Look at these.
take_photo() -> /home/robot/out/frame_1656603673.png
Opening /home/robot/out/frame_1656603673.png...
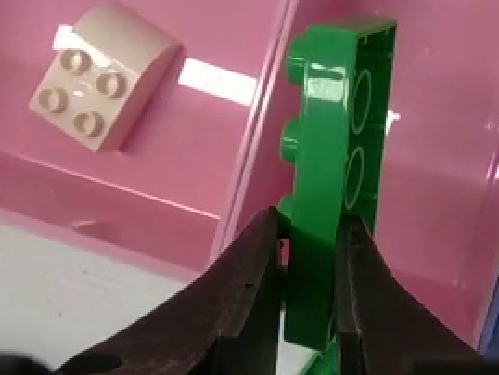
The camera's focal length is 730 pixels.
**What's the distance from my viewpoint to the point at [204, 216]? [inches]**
10.9

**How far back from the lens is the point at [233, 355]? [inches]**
3.3

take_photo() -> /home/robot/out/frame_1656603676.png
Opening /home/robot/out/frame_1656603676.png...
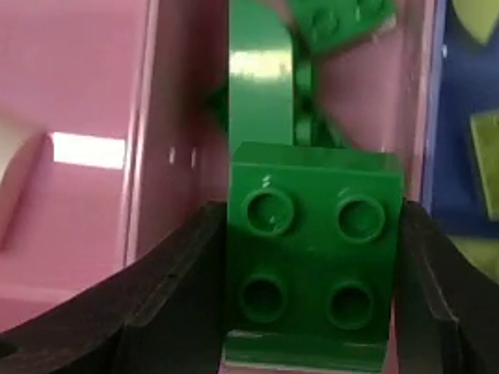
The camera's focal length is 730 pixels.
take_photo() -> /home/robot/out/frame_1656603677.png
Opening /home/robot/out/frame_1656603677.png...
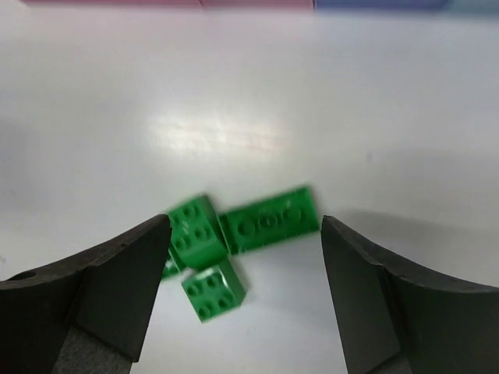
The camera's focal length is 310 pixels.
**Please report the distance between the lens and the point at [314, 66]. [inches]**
7.7

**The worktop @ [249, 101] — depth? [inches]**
8.0

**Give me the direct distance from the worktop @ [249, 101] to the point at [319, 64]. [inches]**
2.0

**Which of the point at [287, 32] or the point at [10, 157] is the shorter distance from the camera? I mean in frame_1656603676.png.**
point at [287, 32]

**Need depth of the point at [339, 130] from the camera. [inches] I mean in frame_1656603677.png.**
7.7

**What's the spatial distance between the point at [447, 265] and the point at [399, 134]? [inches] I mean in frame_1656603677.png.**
3.4

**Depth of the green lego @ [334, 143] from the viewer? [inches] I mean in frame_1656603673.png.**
5.2

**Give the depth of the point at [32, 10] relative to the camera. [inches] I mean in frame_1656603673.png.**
11.4

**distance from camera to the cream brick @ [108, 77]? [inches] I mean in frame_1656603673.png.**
10.3

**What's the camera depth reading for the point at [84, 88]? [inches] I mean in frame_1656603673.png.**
10.4

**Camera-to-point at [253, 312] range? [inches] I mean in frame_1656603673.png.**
3.8

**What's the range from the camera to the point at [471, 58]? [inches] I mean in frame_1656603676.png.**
9.6

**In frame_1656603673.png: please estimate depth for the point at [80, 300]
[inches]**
11.6

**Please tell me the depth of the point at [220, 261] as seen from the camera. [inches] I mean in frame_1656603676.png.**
5.2

